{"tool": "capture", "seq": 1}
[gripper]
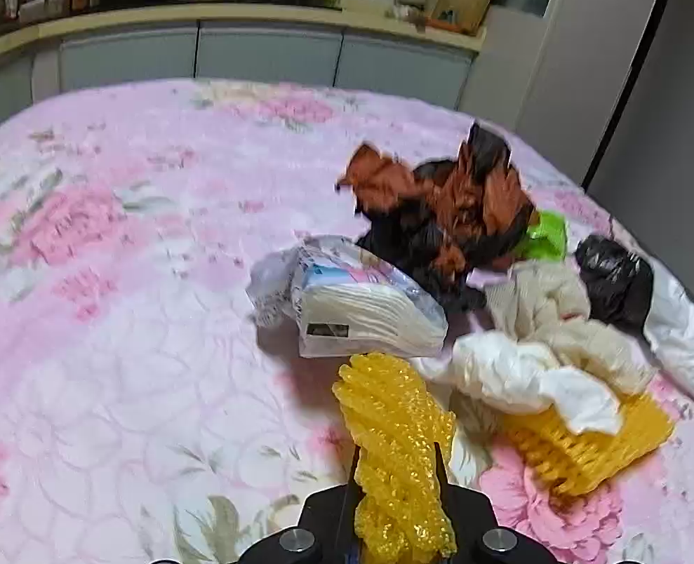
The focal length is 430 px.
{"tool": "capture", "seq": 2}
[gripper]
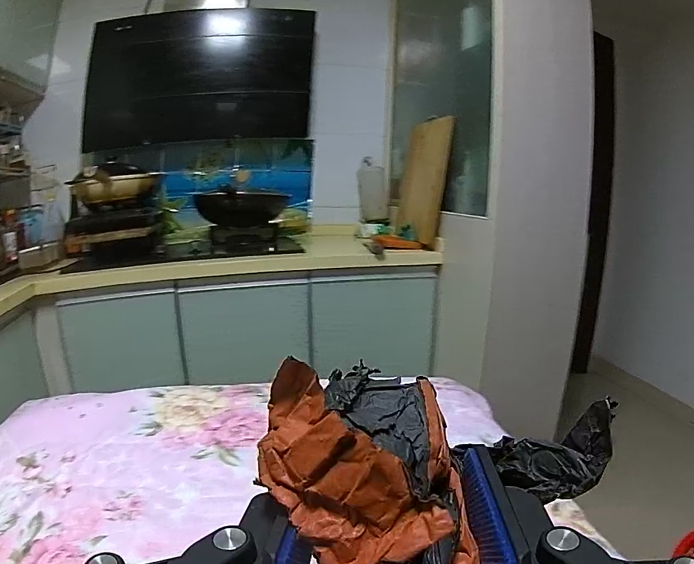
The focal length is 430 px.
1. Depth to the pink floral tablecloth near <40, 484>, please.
approximately 0.327m
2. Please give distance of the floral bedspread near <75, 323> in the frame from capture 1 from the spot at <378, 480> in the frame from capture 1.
approximately 0.154m
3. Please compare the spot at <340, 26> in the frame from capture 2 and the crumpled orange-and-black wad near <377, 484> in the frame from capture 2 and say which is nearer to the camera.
the crumpled orange-and-black wad near <377, 484> in the frame from capture 2
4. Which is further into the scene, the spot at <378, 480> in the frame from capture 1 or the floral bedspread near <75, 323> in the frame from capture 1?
the floral bedspread near <75, 323> in the frame from capture 1
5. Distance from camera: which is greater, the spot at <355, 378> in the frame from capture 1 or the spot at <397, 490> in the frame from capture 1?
the spot at <355, 378> in the frame from capture 1
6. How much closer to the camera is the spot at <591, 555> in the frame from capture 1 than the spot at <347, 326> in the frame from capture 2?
1.114m
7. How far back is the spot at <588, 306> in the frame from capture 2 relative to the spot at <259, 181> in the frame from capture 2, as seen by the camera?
approximately 0.593m
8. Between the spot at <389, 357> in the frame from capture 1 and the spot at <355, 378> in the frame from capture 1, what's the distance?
approximately 0.015m
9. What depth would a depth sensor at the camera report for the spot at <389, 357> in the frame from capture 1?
approximately 0.133m
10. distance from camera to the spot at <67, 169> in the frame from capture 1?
approximately 0.273m
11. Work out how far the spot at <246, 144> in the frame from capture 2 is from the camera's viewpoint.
approximately 1.582m
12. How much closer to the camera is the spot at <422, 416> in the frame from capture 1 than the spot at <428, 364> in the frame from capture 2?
1.208m
